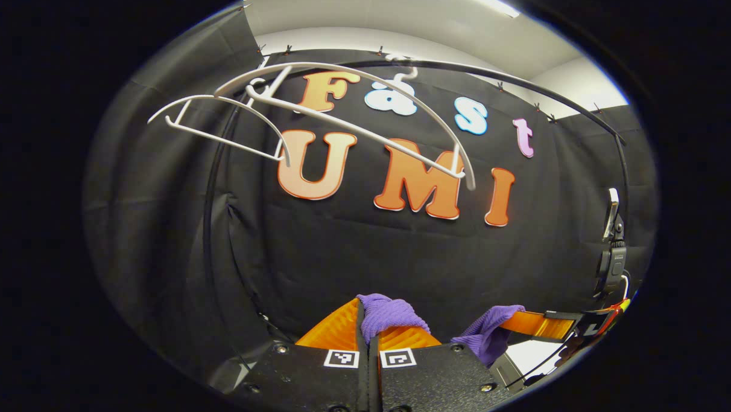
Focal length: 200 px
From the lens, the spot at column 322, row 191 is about 71.6 cm away.
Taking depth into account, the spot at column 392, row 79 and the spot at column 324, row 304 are 118.0 cm apart.
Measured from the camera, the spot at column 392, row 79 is 72.2 cm away.
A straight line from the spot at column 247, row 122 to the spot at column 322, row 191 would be 54.4 cm long.
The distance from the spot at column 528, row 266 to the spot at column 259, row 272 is 123.4 cm.
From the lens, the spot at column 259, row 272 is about 72.5 cm away.
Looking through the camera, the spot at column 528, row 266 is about 60.9 cm away.
